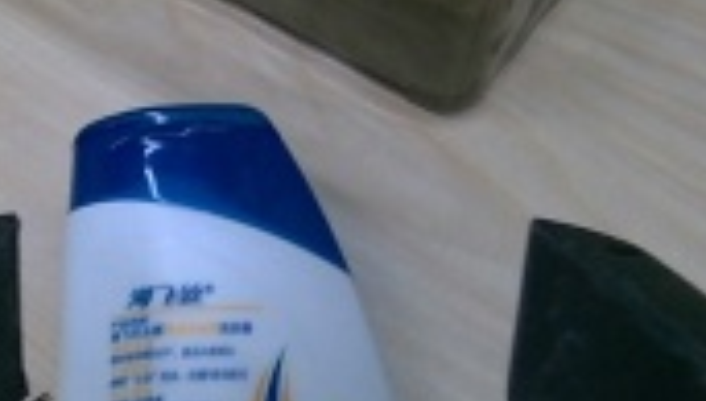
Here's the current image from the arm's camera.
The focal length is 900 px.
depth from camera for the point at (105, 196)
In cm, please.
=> 15.9 centimeters from the camera.
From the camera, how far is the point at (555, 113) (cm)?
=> Roughly 21.9 centimeters.
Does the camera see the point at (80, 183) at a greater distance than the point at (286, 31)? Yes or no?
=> no
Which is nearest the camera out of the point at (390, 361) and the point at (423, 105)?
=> The closer one is the point at (390, 361).
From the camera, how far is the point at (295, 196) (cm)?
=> It's about 16.5 centimeters away.
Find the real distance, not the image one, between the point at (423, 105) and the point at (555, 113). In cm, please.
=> I'd say 3.0 centimeters.
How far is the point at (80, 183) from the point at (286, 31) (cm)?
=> Roughly 8.2 centimeters in a straight line.
